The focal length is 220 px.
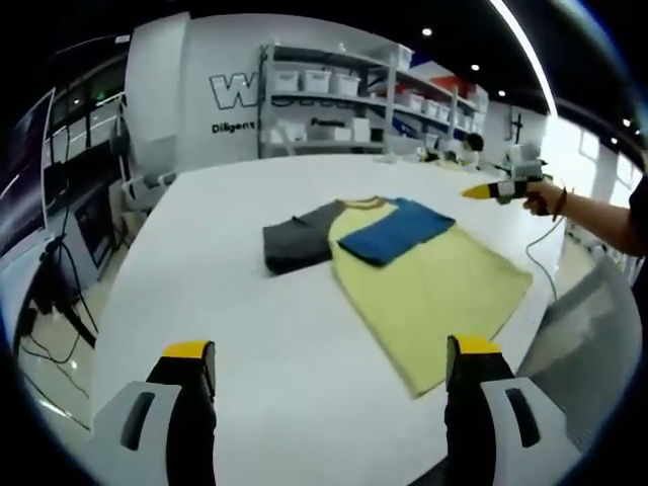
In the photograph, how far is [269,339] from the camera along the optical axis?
20.4cm

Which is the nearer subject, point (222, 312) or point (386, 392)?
point (386, 392)

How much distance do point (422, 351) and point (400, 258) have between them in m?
0.172

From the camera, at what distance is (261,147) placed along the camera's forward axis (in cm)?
239.0

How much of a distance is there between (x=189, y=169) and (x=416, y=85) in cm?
349.0

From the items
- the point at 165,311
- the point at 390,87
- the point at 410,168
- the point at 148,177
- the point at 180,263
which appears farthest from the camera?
the point at 390,87

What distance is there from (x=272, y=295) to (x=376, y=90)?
3474 mm

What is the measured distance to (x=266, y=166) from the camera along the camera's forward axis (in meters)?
0.878

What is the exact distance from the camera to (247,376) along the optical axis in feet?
0.540

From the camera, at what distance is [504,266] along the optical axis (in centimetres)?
32.5

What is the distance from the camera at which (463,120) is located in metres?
3.014

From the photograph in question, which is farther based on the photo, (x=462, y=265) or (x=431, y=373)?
(x=462, y=265)

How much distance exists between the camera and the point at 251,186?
627 millimetres

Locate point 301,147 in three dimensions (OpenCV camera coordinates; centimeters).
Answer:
(-34.5, -120.9, 253.8)

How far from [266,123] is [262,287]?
6.705 feet

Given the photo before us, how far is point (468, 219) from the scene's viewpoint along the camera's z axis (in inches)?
20.19

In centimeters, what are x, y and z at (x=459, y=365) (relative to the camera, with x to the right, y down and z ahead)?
(5.8, 5.4, 7.1)

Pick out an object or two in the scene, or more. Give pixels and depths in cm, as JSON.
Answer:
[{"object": "blue sleeve", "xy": [395, 231], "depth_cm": 41.0}, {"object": "shirt", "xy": [426, 273], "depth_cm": 30.7}]
